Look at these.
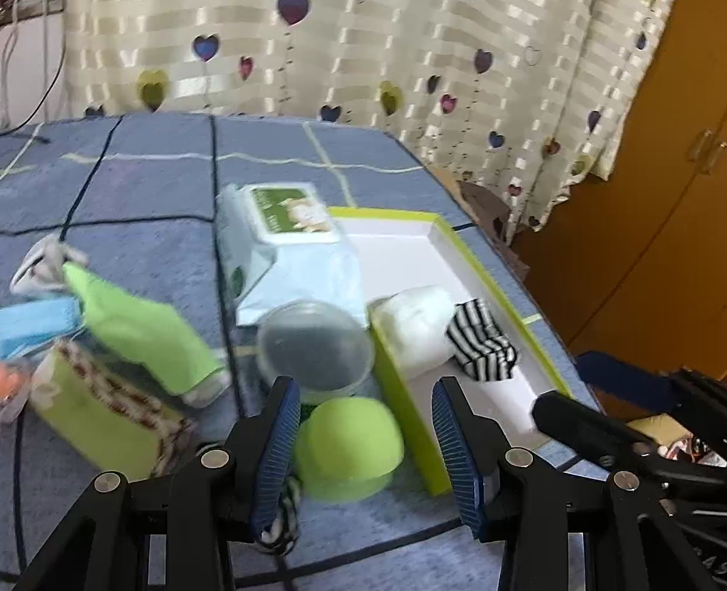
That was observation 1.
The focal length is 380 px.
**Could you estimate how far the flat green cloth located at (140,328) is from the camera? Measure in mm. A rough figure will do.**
202

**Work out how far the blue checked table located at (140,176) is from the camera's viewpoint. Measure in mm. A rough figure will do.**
377

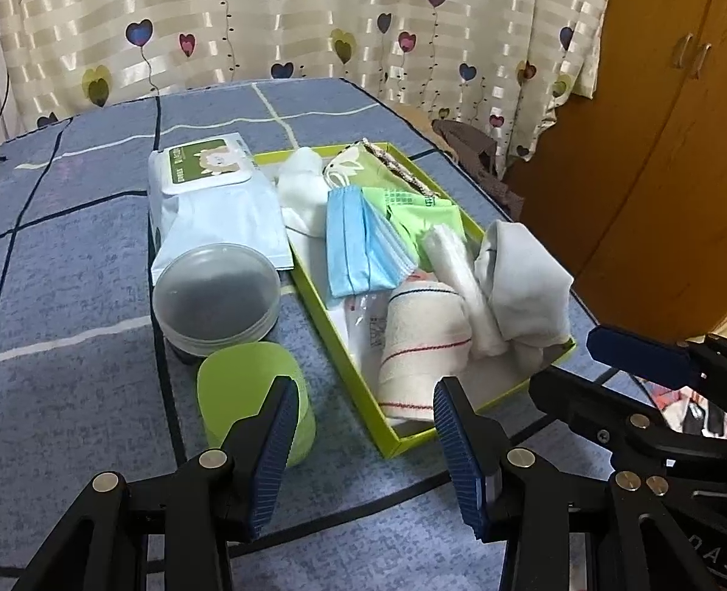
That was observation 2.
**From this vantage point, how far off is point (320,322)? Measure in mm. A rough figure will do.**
232

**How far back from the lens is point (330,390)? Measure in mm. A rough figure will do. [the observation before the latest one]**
202

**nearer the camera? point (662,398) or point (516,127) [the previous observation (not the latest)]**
point (662,398)

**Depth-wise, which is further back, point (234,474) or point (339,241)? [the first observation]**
point (339,241)

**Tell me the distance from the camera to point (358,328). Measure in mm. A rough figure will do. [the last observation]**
243

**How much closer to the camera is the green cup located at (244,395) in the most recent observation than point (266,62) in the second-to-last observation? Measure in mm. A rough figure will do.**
440

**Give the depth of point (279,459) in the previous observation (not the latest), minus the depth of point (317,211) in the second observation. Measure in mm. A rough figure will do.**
-186

